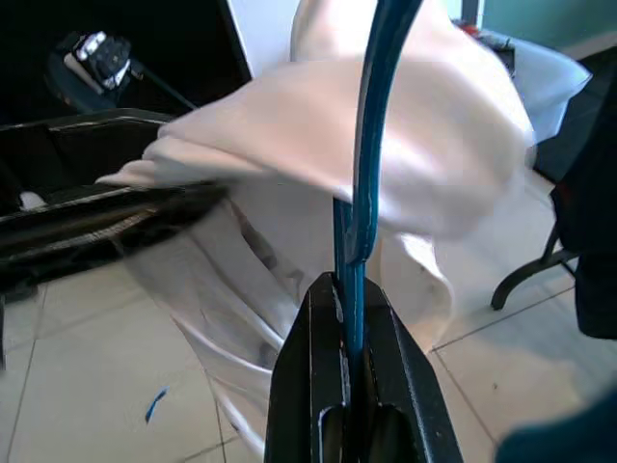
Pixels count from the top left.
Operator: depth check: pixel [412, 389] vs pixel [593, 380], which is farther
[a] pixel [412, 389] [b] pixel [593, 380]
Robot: b
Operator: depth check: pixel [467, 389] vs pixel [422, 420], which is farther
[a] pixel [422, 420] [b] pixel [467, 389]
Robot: b
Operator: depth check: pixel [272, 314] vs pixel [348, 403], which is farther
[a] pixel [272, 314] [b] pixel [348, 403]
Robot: a
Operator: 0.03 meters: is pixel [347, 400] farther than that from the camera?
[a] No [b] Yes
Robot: b
